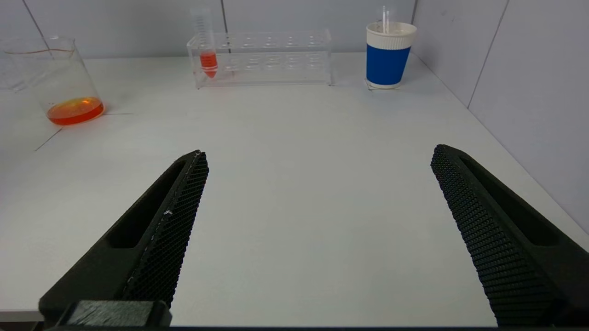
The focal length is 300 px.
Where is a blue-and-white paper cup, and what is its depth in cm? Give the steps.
Location: (387, 45)
Edge pixels: (391, 25), (391, 88)
Size in pixels = 88 - 25 = 63 px
Physical size ~ 10.3 cm
Depth = focal length * physical size / size in pixels = 300 * 10.3 / 63 = 49.0 cm
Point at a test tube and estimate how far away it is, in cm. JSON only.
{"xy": [209, 56], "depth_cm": 50.6}
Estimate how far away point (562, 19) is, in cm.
28.8
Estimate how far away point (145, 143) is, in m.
0.391
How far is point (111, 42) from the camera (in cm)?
65.0
